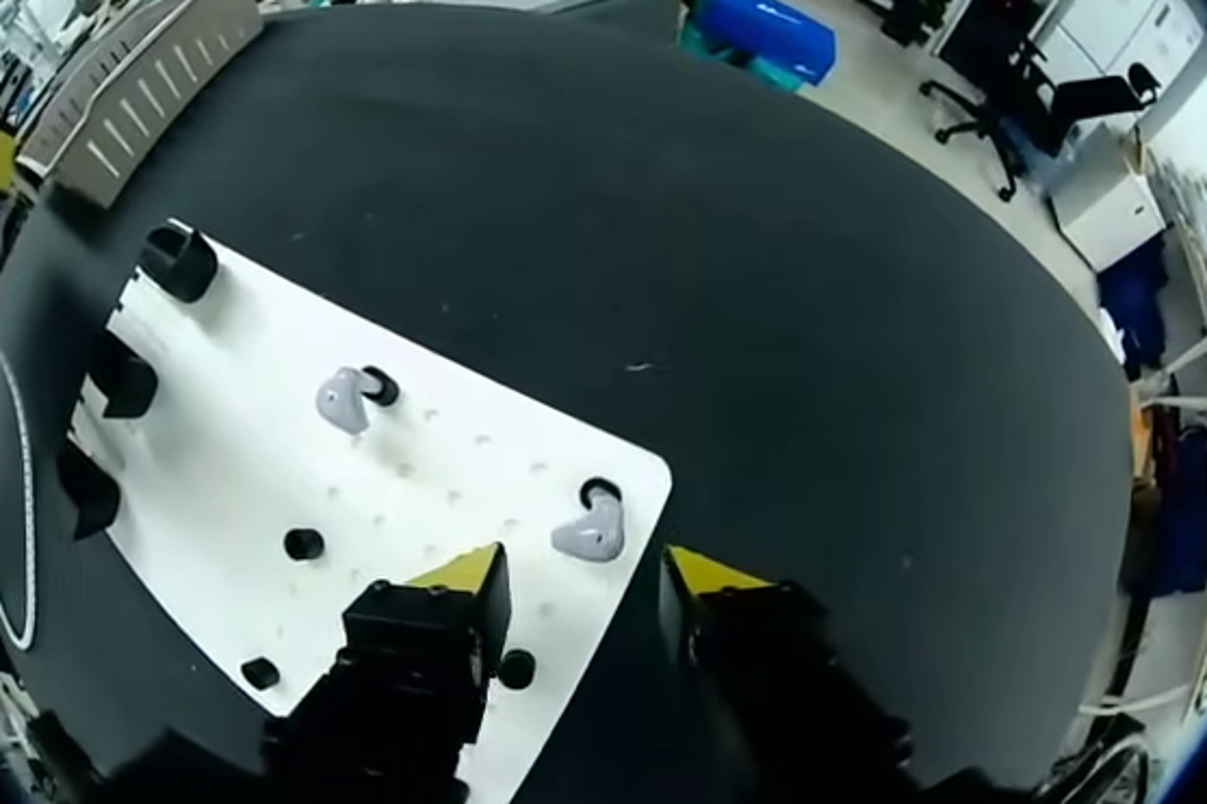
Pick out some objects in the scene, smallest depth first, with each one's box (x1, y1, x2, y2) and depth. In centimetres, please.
gray plastic hook: [550, 479, 624, 563], 10.6 cm
gray plastic hook: [316, 366, 399, 436], 11.2 cm

